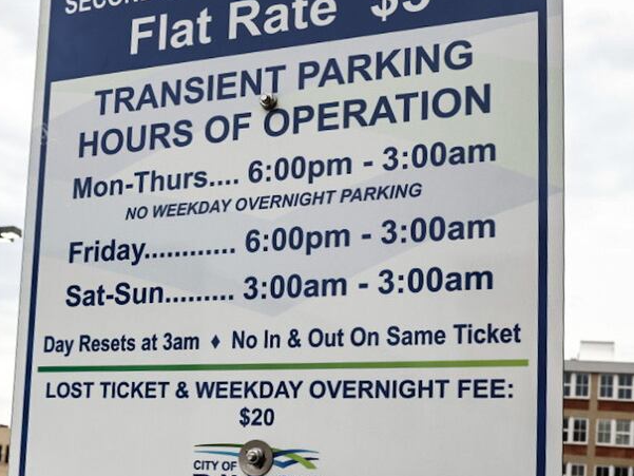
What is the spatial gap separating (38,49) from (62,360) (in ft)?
1.95

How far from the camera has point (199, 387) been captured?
6.21 feet

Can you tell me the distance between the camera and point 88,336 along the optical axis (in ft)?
6.49

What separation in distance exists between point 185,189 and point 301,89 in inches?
9.8

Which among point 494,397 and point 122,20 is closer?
point 494,397

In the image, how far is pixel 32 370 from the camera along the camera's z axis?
6.57 ft

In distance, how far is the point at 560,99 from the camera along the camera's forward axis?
1.83m

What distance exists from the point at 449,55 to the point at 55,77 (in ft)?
2.33

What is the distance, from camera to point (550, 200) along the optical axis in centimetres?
179

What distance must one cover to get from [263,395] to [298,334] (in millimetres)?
109

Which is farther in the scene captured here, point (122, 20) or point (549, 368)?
point (122, 20)

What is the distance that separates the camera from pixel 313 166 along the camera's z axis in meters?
1.91

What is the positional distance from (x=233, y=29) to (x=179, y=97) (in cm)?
15

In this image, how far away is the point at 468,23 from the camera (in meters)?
1.90

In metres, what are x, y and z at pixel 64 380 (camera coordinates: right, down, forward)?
(-0.42, 0.24, 1.98)

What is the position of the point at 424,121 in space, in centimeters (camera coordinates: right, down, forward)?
(16, -18, 188)

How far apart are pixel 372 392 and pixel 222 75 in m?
0.59

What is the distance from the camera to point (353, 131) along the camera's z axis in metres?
1.91

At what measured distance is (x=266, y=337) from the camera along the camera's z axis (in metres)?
1.87

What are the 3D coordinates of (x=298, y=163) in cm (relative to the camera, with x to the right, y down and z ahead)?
(-3, -12, 192)
